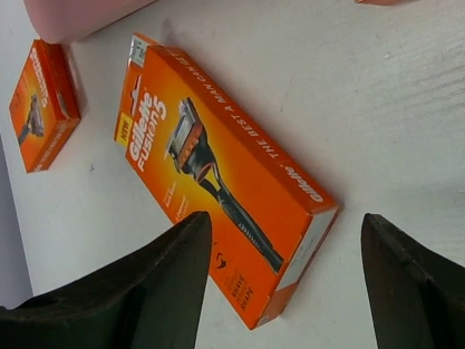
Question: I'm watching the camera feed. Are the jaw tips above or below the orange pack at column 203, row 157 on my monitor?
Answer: Below.

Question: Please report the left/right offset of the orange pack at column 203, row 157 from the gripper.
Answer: Left 4.8 centimeters.

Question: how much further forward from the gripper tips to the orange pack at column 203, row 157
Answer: ~9.3 centimeters.

